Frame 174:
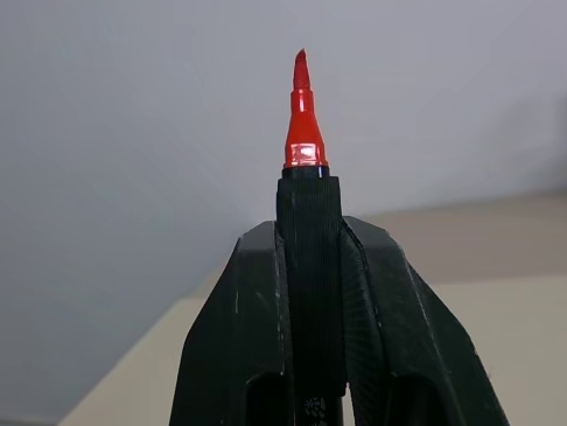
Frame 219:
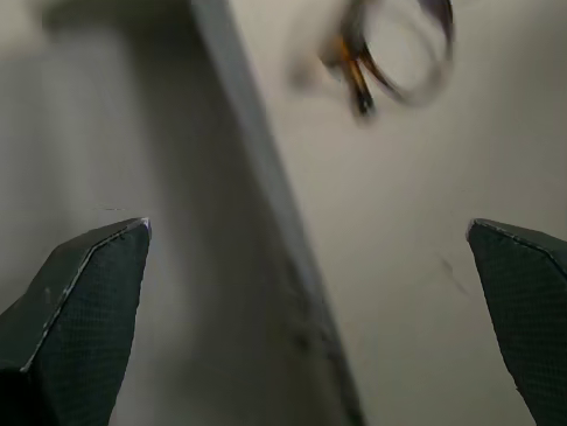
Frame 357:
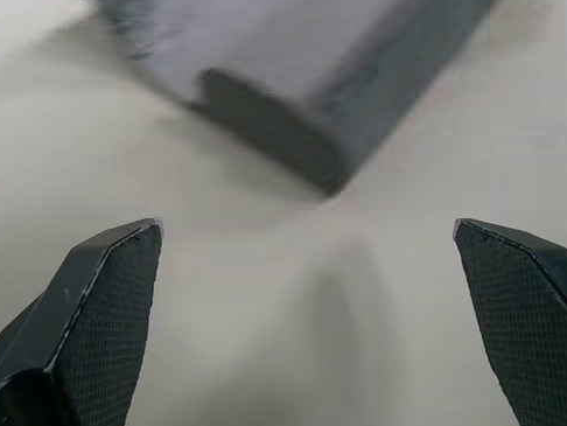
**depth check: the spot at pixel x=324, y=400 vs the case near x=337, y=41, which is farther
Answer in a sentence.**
Of the spot at pixel x=324, y=400 and the case near x=337, y=41, the more remote from the camera is the case near x=337, y=41.

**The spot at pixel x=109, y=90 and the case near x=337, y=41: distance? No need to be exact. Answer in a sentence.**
From the spot at pixel x=109, y=90 to the case near x=337, y=41 it is 85 millimeters.

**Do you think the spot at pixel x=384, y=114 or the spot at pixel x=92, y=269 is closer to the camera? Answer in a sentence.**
Out of the spot at pixel x=384, y=114 and the spot at pixel x=92, y=269, closest to the camera is the spot at pixel x=92, y=269.

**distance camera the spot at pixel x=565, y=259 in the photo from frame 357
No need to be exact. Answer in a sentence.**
The photo places the spot at pixel x=565, y=259 in the photo from frame 357 at a depth of 75 millimeters.

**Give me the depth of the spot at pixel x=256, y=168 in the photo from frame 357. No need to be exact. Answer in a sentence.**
The range from the camera to the spot at pixel x=256, y=168 in the photo from frame 357 is 145 millimeters.

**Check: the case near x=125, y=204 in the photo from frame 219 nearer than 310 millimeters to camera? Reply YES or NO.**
YES

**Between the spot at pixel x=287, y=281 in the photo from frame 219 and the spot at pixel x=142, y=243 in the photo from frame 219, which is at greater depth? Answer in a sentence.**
Depth comparison of the spot at pixel x=287, y=281 in the photo from frame 219 and the spot at pixel x=142, y=243 in the photo from frame 219: the farther is the spot at pixel x=287, y=281 in the photo from frame 219.

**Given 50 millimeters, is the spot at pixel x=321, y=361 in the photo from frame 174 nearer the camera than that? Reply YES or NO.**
NO

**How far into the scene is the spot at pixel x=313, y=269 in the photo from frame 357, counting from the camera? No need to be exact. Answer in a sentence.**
The photo places the spot at pixel x=313, y=269 in the photo from frame 357 at a depth of 128 millimeters.

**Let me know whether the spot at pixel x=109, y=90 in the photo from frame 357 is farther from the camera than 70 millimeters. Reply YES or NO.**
YES

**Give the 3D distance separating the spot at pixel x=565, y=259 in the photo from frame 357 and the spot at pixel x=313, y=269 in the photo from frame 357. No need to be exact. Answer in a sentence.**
The spot at pixel x=313, y=269 in the photo from frame 357 lies at a distance from the spot at pixel x=565, y=259 in the photo from frame 357 of about 65 millimeters.

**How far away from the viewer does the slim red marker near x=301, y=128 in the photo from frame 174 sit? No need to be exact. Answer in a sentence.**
In camera coordinates, the slim red marker near x=301, y=128 in the photo from frame 174 has a depth of 107 millimeters.

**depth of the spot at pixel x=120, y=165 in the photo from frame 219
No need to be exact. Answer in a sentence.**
From the lens, the spot at pixel x=120, y=165 in the photo from frame 219 is about 133 millimeters away.

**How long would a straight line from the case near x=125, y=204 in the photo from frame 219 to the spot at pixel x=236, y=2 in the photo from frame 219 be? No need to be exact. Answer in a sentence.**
The spot at pixel x=236, y=2 in the photo from frame 219 lies at a distance from the case near x=125, y=204 in the photo from frame 219 of about 90 millimeters.

